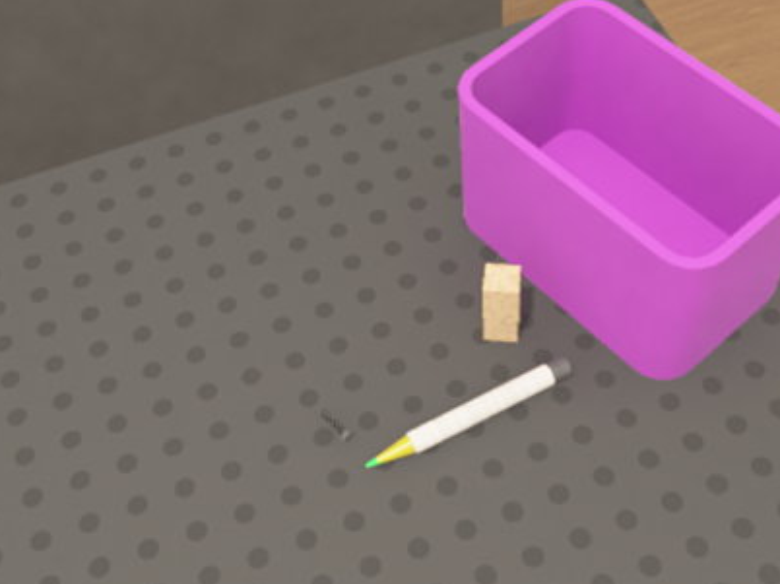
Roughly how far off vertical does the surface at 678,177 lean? ~0°
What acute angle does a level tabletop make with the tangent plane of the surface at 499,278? ~0°
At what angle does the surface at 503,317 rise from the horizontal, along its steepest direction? ~90°
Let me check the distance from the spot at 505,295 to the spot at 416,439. ~0.09 m
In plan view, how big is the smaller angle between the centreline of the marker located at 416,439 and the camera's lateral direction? ~27°
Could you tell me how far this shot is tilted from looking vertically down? ~34°
